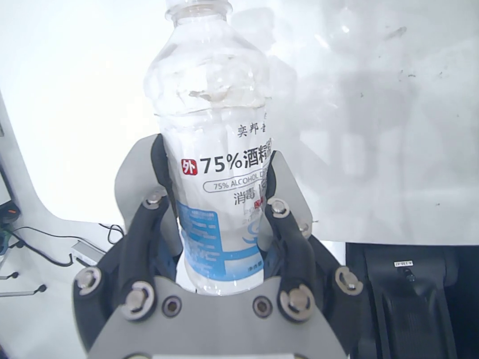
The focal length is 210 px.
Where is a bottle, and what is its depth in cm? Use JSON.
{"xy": [206, 82], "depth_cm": 8.8}
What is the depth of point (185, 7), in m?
0.092
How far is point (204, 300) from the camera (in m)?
0.057
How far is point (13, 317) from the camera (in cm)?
228.2
